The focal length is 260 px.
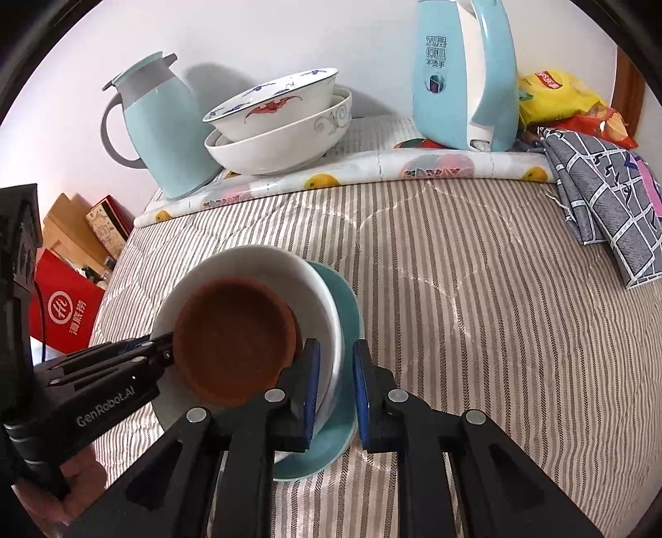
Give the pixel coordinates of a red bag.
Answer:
[66, 306]

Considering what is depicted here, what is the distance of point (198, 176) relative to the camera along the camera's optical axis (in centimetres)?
32.8

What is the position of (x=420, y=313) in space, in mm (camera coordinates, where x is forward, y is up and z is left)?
(180, -23, -62)

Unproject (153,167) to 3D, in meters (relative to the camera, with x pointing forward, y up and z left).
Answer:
(0.287, 0.176, 0.280)

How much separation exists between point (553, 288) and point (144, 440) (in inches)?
16.09

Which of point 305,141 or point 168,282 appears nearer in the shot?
point 305,141

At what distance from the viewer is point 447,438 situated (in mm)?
61

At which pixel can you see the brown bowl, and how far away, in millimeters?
(236, 339), 128 millimeters

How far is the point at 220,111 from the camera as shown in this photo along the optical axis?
274 mm

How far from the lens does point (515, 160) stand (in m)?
0.204

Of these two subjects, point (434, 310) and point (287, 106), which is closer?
point (434, 310)

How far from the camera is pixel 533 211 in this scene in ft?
0.658

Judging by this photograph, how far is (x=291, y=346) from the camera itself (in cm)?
11.5

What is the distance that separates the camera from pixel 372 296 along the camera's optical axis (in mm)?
195

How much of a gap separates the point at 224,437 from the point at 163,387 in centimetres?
8.1

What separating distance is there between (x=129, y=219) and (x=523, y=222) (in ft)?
2.963

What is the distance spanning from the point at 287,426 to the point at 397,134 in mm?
359

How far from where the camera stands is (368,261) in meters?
0.211

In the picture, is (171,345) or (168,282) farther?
(168,282)
